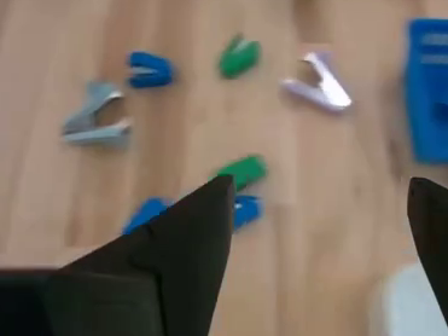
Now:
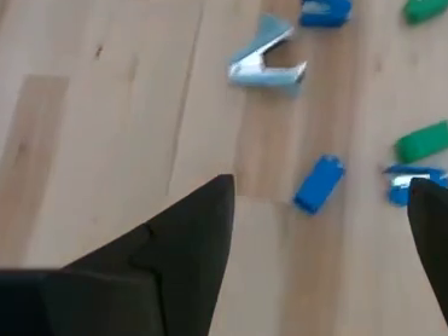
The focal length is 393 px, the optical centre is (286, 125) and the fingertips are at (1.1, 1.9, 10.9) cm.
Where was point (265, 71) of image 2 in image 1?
[95, 128]
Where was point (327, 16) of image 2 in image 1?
[154, 76]
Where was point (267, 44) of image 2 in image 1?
[98, 104]
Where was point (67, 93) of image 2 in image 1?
out of view
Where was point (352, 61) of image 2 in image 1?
[178, 113]
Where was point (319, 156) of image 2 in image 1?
[145, 200]
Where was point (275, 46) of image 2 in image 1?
[105, 106]
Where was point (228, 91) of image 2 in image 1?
[64, 150]
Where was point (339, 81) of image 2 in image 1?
[167, 131]
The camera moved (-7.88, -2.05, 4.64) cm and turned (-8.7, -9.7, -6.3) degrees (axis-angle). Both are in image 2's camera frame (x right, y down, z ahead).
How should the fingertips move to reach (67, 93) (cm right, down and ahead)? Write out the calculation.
Match in image 1: out of view, so can't triangulate
Depth by eye ≈ 29.9 cm
Right of the camera ≈ -16.8 cm
Down from the camera ≈ -2.5 cm
From the fingertips = (right, down, depth) − fingertips = (-16.8, -2.5, 29.9) − (1.1, 1.9, 10.9) = (-17.9, -4.4, 19.0) cm
Between the fingers? no
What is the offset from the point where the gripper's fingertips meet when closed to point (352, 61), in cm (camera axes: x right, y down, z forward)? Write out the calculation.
Match in image 1: (178, 113)
Lens distortion: small
Without the rotation = (178, 113) rotated by (8.7, 9.7, 6.3) degrees = (251, 46)
Disparity in x = 251 − 352 = -101 px
Pixels from centre = 251 − 286 = -35 px
Depth = (focal length × move right − pixels from centre × move ahead) ÷ disparity = (393 × (-7.88) − (-35) × 4.64) ÷ (-101) = (-3096.84 − (-162.4)) ÷ (-101) = -2934.44 ÷ (-101) = 29.1 cm
Right of the camera = (x − centre x) × depth ÷ focal length = (352 − 286) × 29.1 ÷ 393 = 4.9 cm
Down from the camera = (y − centre y) × depth ÷ focal length = (61 − 125) × 29.1 ÷ 393 = -4.7 cm
From the fingertips = (right, down, depth) − fingertips = (4.9, -4.7, 29.1) − (1.1, 1.9, 10.9) = (3.8, -6.6, 18.2) cm
Between the fingers? no
